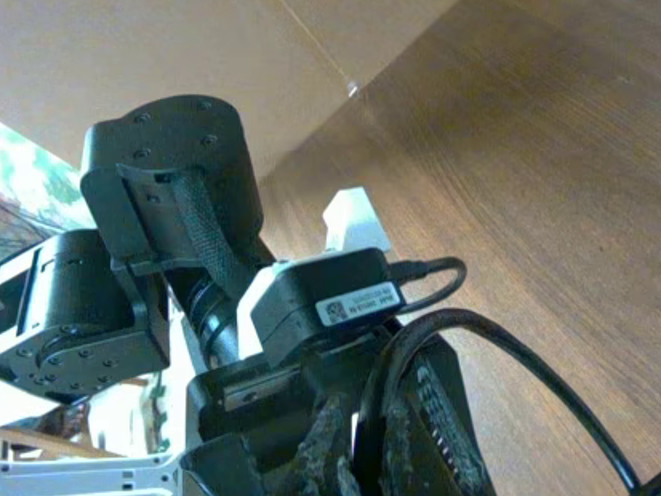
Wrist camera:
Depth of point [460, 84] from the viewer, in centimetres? 77.8cm.
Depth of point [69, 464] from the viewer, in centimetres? 42.9cm.
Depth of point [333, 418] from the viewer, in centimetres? 8.1cm.
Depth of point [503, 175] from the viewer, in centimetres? 64.9cm.
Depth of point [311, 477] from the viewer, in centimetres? 6.5cm.
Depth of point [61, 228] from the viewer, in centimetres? 247.3cm.
